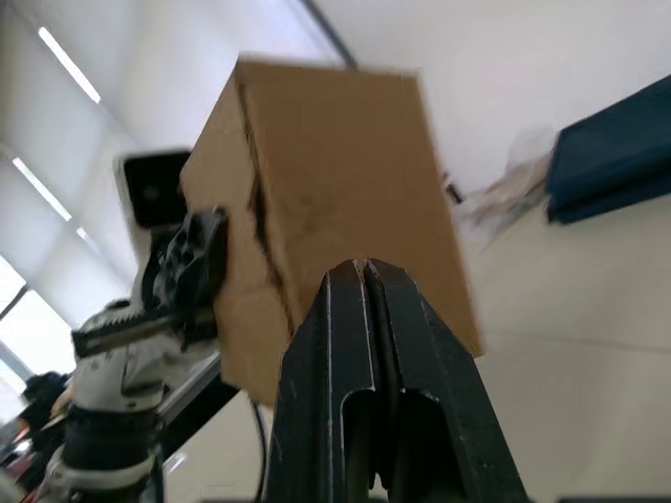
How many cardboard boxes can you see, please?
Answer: One cardboard box
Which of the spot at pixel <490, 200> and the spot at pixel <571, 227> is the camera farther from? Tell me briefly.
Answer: The spot at pixel <490, 200> is farther.
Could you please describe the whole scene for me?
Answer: A brown cardboard box sits at a tilt in the middle of a pale surface, with dark gripper fingers in front of it. To the left is a white and black mechanical device that looks like a robot arm, and to the right are a folded dark blue item and something crumpled and translucent. The background is a bright room with pale walls and light strips or windows at the left.
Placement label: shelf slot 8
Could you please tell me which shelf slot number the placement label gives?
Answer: Slot 8
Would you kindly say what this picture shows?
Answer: The picture shows a wrist or gripper camera's tilted view of a cardboard box on a pale surface, with dark gripper fingers in the foreground and robotic equipment to the left.
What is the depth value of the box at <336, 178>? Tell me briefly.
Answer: It's roughly 116 millimeters from the lens.
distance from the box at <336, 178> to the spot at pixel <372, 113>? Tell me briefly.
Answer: About 25 millimeters apart.
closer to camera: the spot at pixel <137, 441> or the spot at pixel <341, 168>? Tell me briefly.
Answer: The closer one is the spot at pixel <341, 168>.
